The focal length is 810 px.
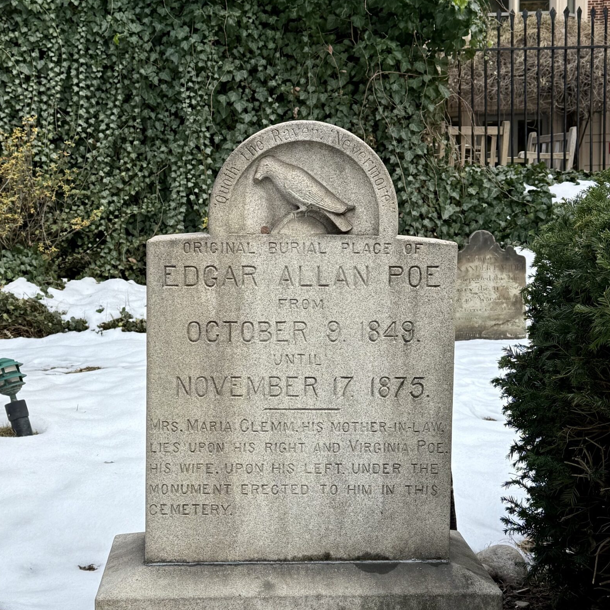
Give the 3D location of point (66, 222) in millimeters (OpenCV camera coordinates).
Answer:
(-2789, -967, 9498)

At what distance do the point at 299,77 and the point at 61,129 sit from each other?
2.84 meters

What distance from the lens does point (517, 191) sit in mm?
10041

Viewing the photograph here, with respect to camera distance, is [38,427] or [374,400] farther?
[38,427]

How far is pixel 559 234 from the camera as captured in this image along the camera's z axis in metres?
3.33

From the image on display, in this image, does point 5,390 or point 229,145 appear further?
point 229,145

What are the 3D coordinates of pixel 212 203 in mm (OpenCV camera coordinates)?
(-331, -361, 2897)

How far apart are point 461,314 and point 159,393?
19.7 ft

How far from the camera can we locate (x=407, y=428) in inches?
116

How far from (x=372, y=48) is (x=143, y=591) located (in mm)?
7758

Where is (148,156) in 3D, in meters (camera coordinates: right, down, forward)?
(-1.85, -1.75, 9.62)

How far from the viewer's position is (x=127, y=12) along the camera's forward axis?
30.4 feet

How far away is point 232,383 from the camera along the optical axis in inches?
115

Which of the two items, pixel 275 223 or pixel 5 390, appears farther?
pixel 5 390

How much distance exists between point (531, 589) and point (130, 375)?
3.83 metres

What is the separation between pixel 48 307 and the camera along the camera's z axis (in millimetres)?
8660

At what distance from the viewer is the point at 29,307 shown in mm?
8549

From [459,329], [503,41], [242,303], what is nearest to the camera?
[242,303]

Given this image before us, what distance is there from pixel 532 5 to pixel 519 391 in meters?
16.6

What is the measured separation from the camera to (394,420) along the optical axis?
116 inches

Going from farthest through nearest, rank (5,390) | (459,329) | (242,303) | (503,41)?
(503,41) → (459,329) → (5,390) → (242,303)

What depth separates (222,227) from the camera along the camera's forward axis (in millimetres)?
2904

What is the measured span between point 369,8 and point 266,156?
279 inches
